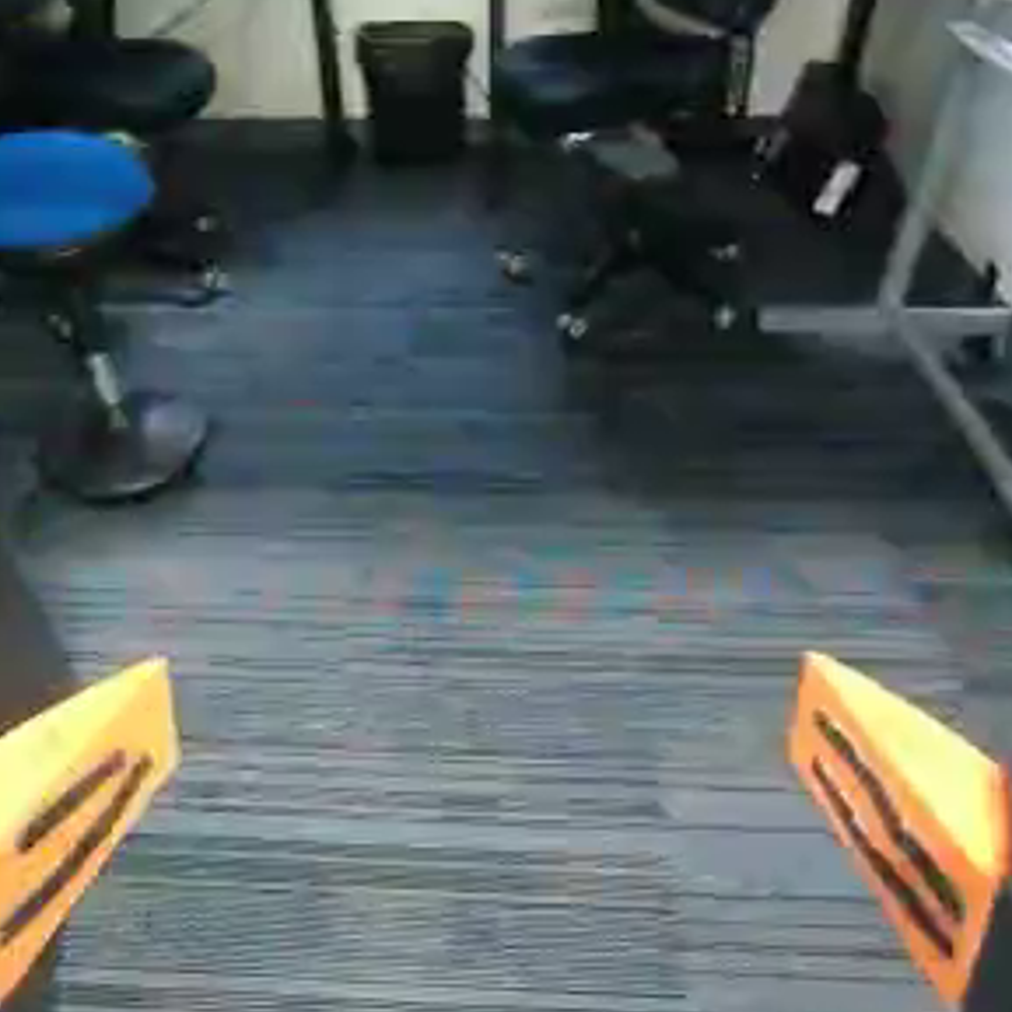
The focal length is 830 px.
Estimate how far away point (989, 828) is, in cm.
12.6
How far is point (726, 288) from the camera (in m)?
2.00
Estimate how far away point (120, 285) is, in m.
2.15
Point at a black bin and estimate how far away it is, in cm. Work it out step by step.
Position in the image: (414, 61)
Edges: (369, 92), (463, 92)
Size in the image = 463 − 369 = 94 px
Actual size ≈ 30.2 cm
Distance = focal length × actual size ÷ size in the image = 830 × 30.2 ÷ 94 = 266.7 cm
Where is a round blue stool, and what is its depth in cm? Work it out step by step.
Position in the image: (26, 208)
Edges: (7, 135), (167, 485)
Size in the image = √((167 − 7)² + (485 − 135)²) = 385 px
Actual size ≈ 59.3 cm
Distance = focal length × actual size ÷ size in the image = 830 × 59.3 ÷ 385 = 127.8 cm
